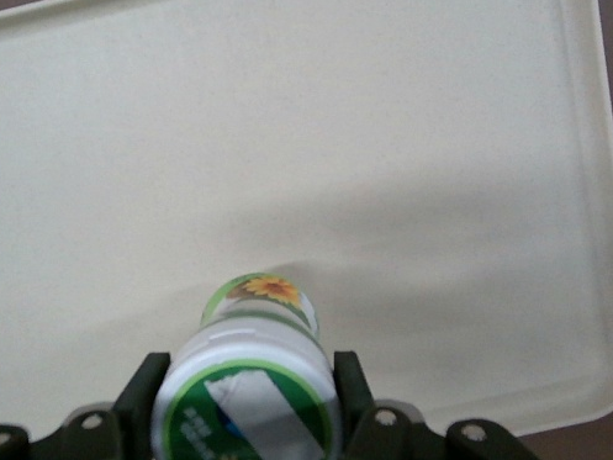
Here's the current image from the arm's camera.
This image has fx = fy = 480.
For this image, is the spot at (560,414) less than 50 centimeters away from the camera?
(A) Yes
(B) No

A

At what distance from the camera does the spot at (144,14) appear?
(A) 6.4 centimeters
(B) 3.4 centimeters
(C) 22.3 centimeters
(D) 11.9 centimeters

C

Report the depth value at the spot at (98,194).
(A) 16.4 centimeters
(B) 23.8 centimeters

B

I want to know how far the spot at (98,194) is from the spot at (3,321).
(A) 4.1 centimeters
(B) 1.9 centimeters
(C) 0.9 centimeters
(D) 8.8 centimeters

D

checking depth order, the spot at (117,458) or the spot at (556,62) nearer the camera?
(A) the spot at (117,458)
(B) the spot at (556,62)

A

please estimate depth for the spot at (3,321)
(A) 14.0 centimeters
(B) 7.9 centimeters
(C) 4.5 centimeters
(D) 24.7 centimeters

D

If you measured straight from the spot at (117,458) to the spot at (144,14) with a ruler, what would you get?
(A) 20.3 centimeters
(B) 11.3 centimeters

A

